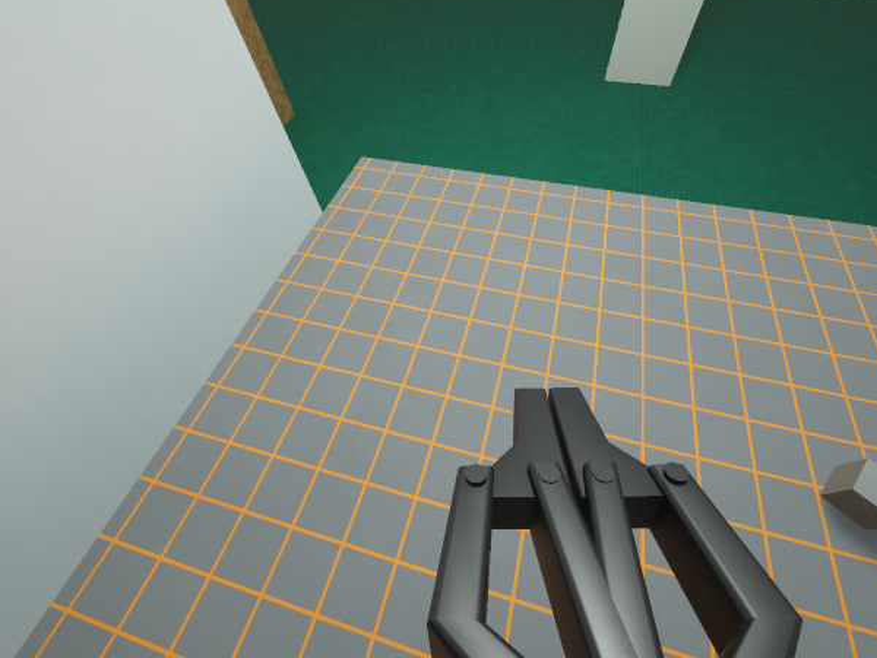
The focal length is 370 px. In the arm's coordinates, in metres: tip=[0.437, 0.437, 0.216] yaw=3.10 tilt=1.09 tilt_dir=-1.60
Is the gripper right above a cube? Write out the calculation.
Cube: pixel (870, 494)
Spot straight below the gripper: (512, 483)
Gap right in the picture ≈ 0.184 m
Gap up in the picture ≈ -0.009 m
Picture right, in the arm's axes = (cos(yaw), sin(yaw)) = (cos(3.10), sin(3.10)) = (-0.999, 0.042)
Picture up, in the arm's axes = (-sin(yaw), cos(yaw)) = (-0.042, -0.999)
Move = gap right · picture right + gap up · picture up = 0.184 · (-0.999, 0.042) + (-0.009) · (-0.042, -0.999) = (-0.183, 0.017) m
New position = tip + move = (0.437, 0.437) + (-0.183, 0.017) = (0.254, 0.454) m
Length of the move = √((-0.183)² + 0.017²) = 0.184 m
Lined up (within 0.02 m)? 0.184 ≥ 0.02, so no
